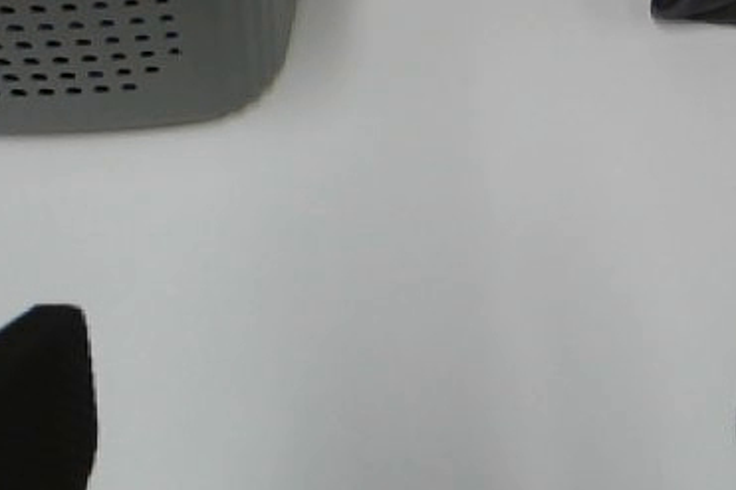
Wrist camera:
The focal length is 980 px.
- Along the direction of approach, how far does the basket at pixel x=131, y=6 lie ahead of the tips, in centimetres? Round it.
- Counting only the direction the gripper points, the basket at pixel x=131, y=6 is ahead of the jaw tips by 23 centimetres.
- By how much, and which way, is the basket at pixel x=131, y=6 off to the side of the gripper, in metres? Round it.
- In the left-right direction, the basket at pixel x=131, y=6 is displaced from the claw by 0.10 metres to the left.
